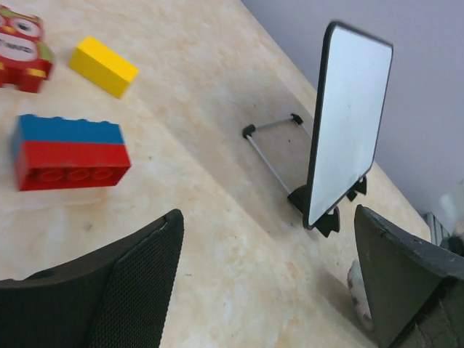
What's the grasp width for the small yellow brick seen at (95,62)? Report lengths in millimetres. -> 33 millimetres wide.
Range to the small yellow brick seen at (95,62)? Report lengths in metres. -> I'd estimate 0.273 metres.
